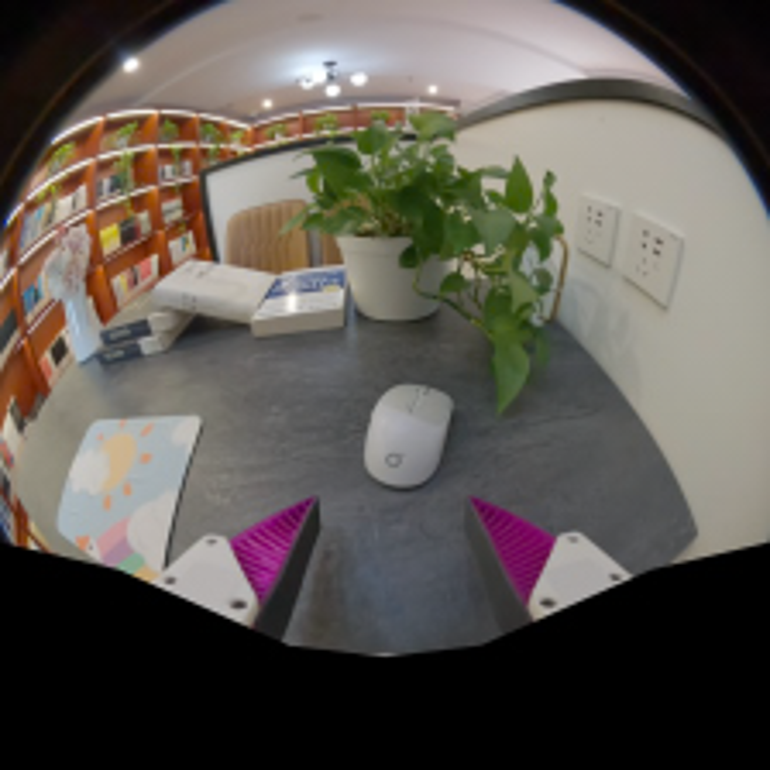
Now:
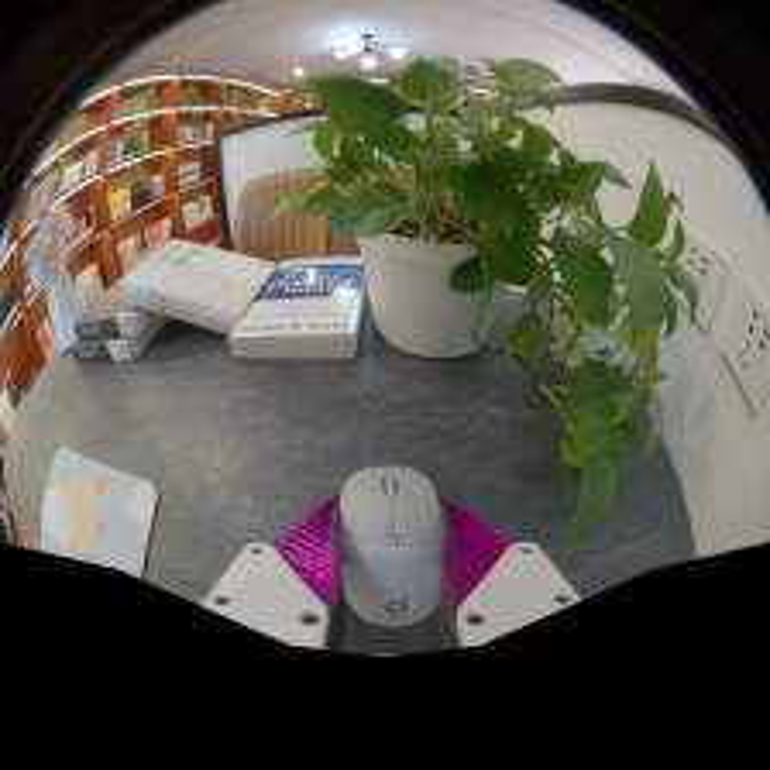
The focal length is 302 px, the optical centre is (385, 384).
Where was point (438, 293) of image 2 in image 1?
[393, 272]
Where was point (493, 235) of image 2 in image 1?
[418, 227]
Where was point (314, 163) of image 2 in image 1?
[295, 195]
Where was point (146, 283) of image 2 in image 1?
[177, 288]
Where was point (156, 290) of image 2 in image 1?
[187, 293]
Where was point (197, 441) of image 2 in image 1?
[233, 386]
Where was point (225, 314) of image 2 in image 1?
[245, 306]
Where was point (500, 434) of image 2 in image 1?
[448, 358]
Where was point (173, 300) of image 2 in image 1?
[202, 300]
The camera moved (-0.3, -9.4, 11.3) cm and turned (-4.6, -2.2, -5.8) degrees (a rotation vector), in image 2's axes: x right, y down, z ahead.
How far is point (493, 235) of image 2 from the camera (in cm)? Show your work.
In image 1: (418, 227)
Lens distortion: too large to triangulate
Estimated depth ≈ 16.5 cm
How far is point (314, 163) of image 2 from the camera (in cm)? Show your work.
In image 1: (295, 195)
Lens distortion: too large to triangulate
Estimated depth ≈ 96.6 cm
